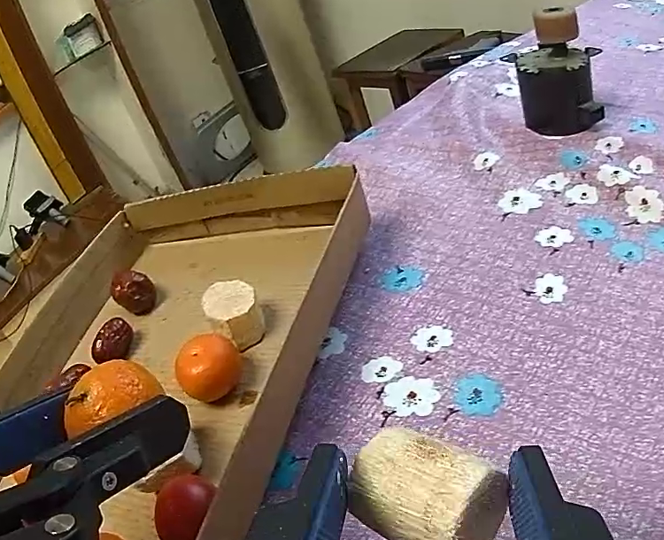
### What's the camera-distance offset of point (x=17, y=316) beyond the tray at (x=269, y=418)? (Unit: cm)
130.1 cm.

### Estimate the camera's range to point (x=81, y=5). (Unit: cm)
170.0 cm.

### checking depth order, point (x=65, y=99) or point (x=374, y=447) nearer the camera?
Point (x=374, y=447).

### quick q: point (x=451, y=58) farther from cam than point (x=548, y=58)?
Yes.

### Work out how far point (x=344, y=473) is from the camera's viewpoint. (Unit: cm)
11.6 cm.

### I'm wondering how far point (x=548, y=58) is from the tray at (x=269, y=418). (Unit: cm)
32.3 cm.

